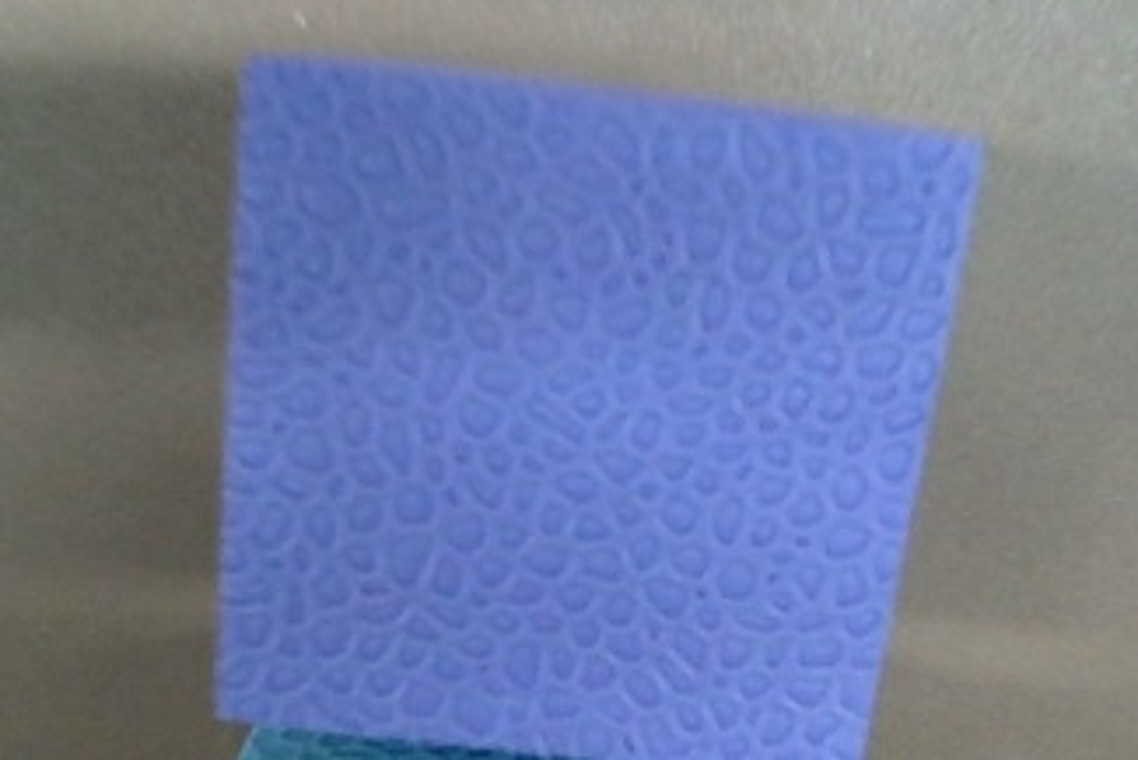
**Question:** What width must the gripper clear to close on the purple block at (583,355)? Tell me briefly.
**Answer:** Approximately 57 millimeters.

**Question:** How far does the purple block at (583,355) lie from the point of view of this shot? Tell me briefly.
**Answer:** About 112 millimeters from the camera.

